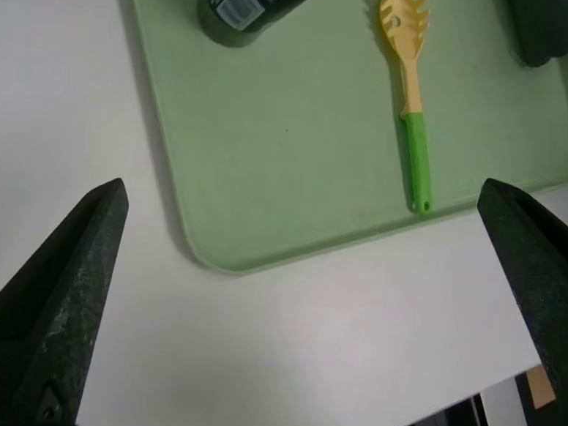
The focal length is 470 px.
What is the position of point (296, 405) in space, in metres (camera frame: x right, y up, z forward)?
(0.008, -0.130, 0.322)

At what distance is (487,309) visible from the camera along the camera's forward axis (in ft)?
1.277

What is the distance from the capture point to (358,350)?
13.49 inches

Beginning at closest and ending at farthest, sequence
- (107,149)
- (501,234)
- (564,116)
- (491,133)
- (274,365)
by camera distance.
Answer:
(501,234) → (107,149) → (274,365) → (491,133) → (564,116)

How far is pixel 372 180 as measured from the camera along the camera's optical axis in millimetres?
352

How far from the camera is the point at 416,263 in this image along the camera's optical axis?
1.200ft

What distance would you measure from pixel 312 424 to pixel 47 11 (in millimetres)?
316

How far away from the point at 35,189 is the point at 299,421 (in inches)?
8.88

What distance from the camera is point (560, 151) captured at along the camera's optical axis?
0.429 m

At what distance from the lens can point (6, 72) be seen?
264 millimetres

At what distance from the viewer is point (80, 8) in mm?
281

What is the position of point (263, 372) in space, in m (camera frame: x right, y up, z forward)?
(-0.014, -0.106, 0.315)

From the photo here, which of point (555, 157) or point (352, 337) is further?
point (555, 157)

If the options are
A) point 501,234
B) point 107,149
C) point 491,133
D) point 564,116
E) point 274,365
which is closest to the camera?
point 501,234

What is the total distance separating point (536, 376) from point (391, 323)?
16.7 cm

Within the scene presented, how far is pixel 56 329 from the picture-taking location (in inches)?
3.07

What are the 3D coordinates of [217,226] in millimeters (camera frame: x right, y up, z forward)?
(-43, -9, 306)

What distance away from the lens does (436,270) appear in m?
0.372

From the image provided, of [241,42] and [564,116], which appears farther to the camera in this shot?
[564,116]

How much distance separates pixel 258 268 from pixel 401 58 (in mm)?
190

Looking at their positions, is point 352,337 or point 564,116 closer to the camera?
point 352,337

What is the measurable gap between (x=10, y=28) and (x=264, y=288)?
0.223m

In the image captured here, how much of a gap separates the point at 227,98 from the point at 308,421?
0.742 ft
